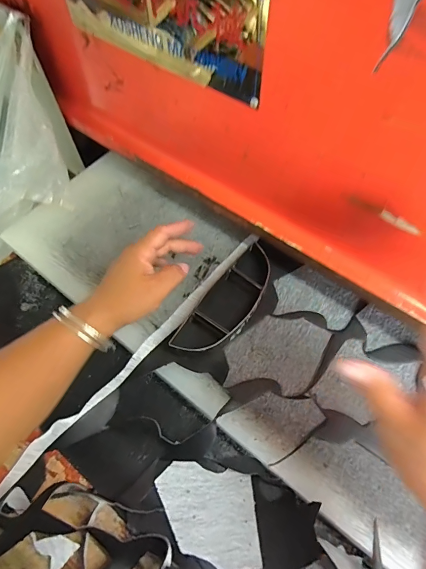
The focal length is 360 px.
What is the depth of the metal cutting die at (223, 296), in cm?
47.6
